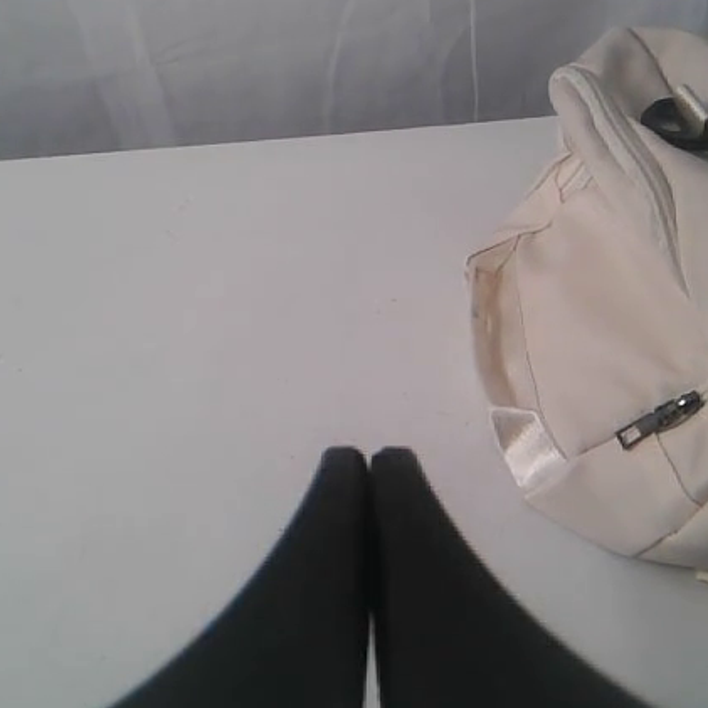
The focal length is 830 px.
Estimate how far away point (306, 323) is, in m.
0.568
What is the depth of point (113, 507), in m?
0.452
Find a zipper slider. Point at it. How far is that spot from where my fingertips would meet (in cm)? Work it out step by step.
Where the fingertips would meet: at (367, 508), depth ≈ 12.0 cm
Zipper slider: at (681, 407), depth ≈ 37.2 cm
Ahead = object depth - fingertip depth = 37.2 - 12.0 = 25.2 cm
Right of the fingertips ≈ 14.4 cm
Down from the fingertips ≈ 2.2 cm
Distance = √(ahead² + right² + down²) = √(25.2² + 14.4² + 2.2²) = 29.1 cm
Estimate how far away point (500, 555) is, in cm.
40.8
